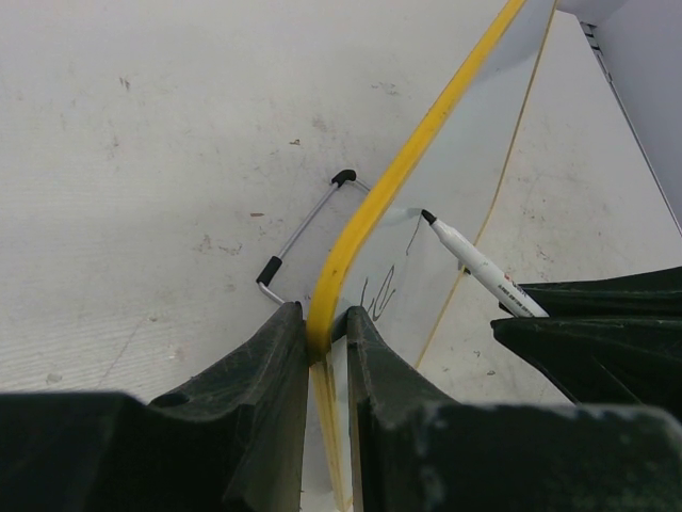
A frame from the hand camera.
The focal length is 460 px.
(1) In the photo, does the marker @ <488, 274> appear to the left of the hand?
Solution: no
(2) How much distance separates the camera from the marker @ <488, 274>? Round it.
Solution: About 0.20 metres.
